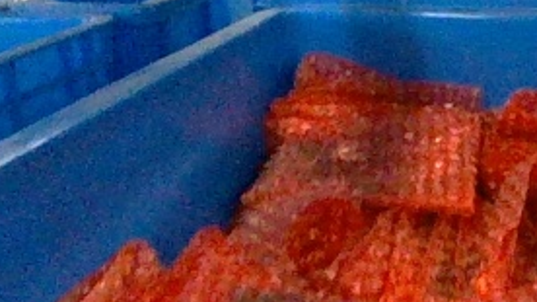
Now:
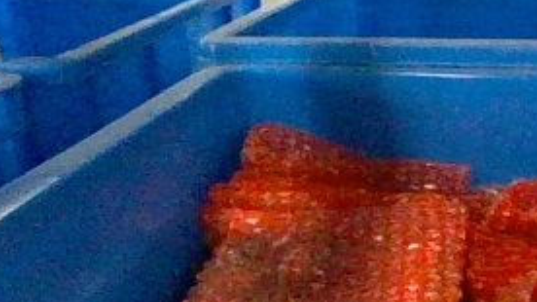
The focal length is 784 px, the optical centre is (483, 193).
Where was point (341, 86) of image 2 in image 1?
[375, 25]
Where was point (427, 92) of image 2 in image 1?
[446, 30]
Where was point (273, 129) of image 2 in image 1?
[320, 57]
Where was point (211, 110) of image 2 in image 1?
[271, 40]
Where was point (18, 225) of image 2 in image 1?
[152, 94]
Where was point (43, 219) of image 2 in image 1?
[167, 94]
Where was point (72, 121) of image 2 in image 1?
[149, 57]
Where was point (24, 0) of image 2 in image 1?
out of view
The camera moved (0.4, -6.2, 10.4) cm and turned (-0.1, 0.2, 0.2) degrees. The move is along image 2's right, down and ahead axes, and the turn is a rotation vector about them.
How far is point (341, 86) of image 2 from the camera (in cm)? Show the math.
Match in image 1: (375, 25)
Lens distortion: small
With the camera's turn undone = (375, 25) rotated by (0.1, -0.2, -0.2) degrees = (372, 24)
Shift in y = 24 - 86 = -62 px
Pixels from centre = 24 - 193 = -169 px
Depth = (focal length * move down - pixels from centre * move ahead) / shift = (784 * (-6.2) - (-169) * 10.4) / (-62) = (-4860.8 - (-1757.6)) / (-62) = -3103.2 / (-62) = 50.1 cm
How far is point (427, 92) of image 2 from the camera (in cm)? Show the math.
Match in image 1: (446, 30)
Lens distortion: small
With the camera's turn undone = (446, 30) rotated by (0.1, -0.2, -0.2) degrees = (443, 29)
Shift in y = 29 - 92 = -63 px
Pixels from centre = 29 - 193 = -164 px
Depth = (focal length * move down - pixels from centre * move ahead) / shift = (784 * (-6.2) - (-164) * 10.4) / (-63) = (-4860.8 - (-1705.6)) / (-63) = -3155.2 / (-63) = 50.1 cm
